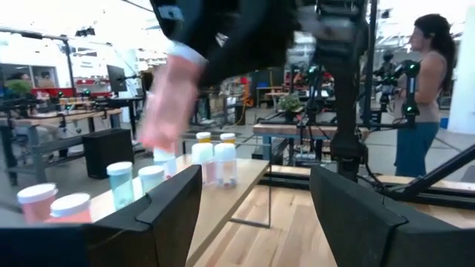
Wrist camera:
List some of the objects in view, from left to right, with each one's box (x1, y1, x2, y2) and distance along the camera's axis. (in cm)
- black speaker box: [82, 129, 134, 179], 283.8 cm
- clear bottle with white cap: [106, 162, 134, 210], 27.3 cm
- black computer monitor: [107, 65, 128, 93], 407.9 cm
- clear bottle with white cap: [138, 165, 164, 194], 25.6 cm
- clear bottle with white cap: [154, 148, 177, 179], 38.2 cm
- clear bottle with white cap: [191, 143, 216, 185], 35.7 cm
- bottle with yellow cap: [196, 132, 212, 143], 44.9 cm
- clear bottle with white cap: [214, 143, 238, 188], 35.5 cm
- bottle with yellow cap: [220, 133, 236, 145], 43.1 cm

